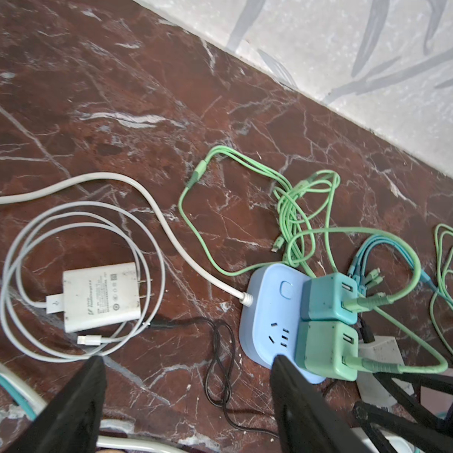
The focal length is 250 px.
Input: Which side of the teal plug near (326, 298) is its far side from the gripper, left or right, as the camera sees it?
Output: right
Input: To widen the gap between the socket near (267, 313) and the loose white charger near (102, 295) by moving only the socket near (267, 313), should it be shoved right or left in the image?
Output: right
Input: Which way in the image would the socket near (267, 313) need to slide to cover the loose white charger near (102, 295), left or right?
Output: left
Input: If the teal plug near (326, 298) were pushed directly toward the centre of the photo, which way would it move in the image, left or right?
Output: left
